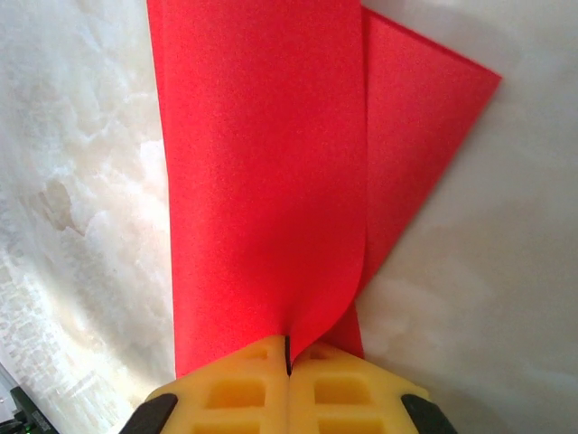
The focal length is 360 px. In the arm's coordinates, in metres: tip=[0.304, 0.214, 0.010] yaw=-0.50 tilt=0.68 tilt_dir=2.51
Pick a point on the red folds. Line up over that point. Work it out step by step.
Red folds: pixel (262, 181)
Going straight down, the gripper lands at: (296, 350)
Error right in the image: about -0.005 m
Error up in the image: about 0.047 m
Image right, in the arm's axes = (cos(yaw), sin(yaw)) = (cos(-0.50), sin(-0.50)) = (0.878, -0.479)
Image up, in the arm's axes = (-sin(yaw), cos(yaw)) = (0.479, 0.878)
Move = error right * image right + error up * image up = -0.005 * (0.878, -0.479) + 0.047 * (0.479, 0.878) = (0.018, 0.044) m
New position = tip + move = (0.304, 0.214) + (0.018, 0.044) = (0.322, 0.258) m
Distance to move = sqrt(0.018^2 + 0.044^2) = 0.048 m
Already lined up (within 0.02 m)? 0.048 >= 0.02, so no
